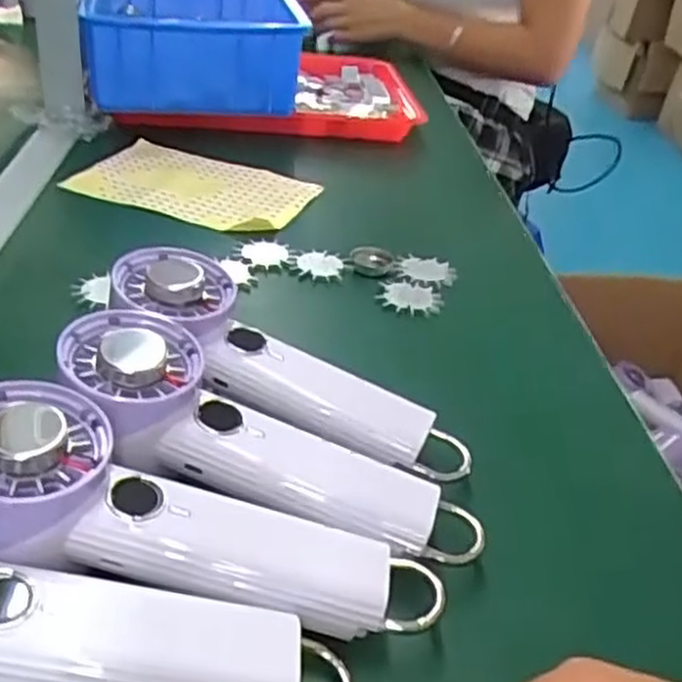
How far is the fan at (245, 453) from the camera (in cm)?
33.3
